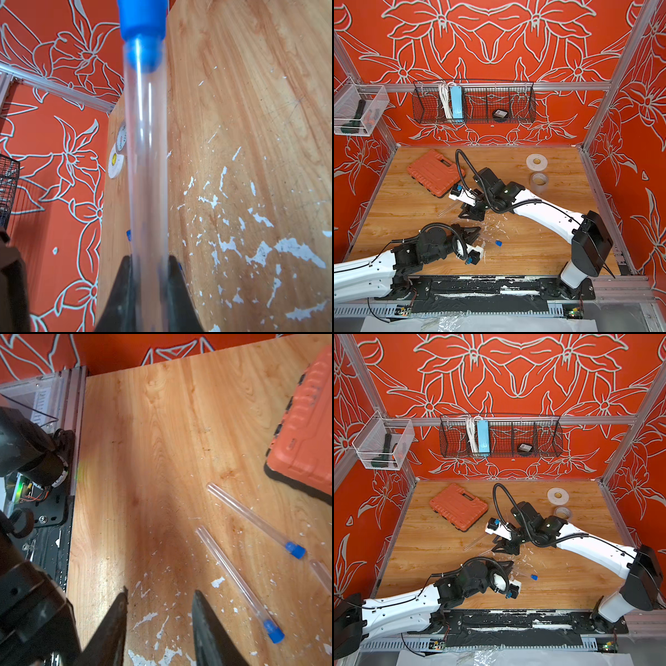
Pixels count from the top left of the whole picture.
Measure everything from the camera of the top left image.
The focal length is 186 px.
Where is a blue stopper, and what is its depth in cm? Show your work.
Position in the image: (141, 34)
Edges: (121, 36), (165, 36)
Span in pixels = 165 - 121 = 44 px
Actual span: about 1.4 cm
Depth = focal length * actual span / span in pixels = 186 * 1.4 / 44 = 5.9 cm
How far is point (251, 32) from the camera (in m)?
0.253
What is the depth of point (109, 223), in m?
0.591
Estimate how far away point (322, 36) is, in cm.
18.0
